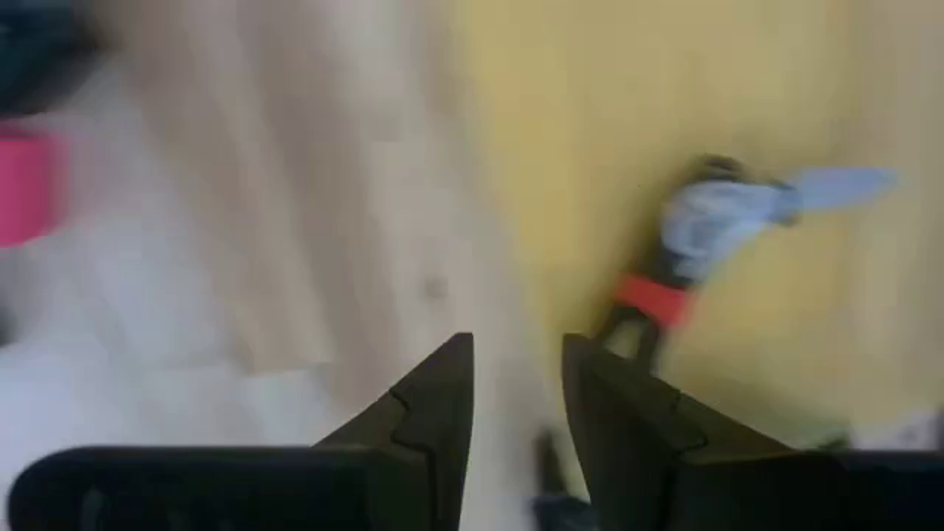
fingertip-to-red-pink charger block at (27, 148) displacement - 16.7 cm left, then 3.7 cm up, then 7.3 cm forward
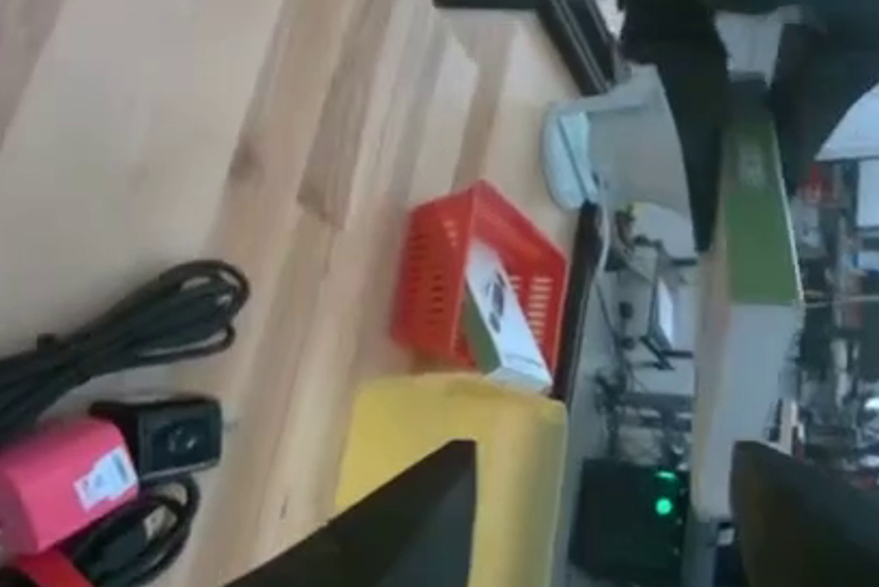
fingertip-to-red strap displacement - 18.5 cm left, then 10.3 cm down, then 10.4 cm forward
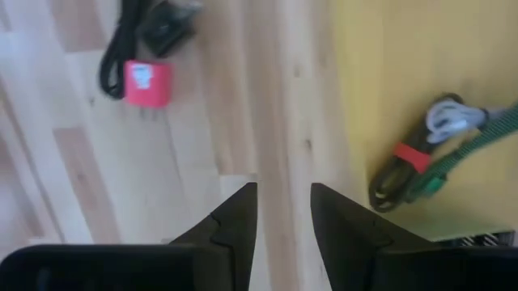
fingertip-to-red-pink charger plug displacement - 10.9 cm left, then 3.3 cm up, then 14.0 cm forward
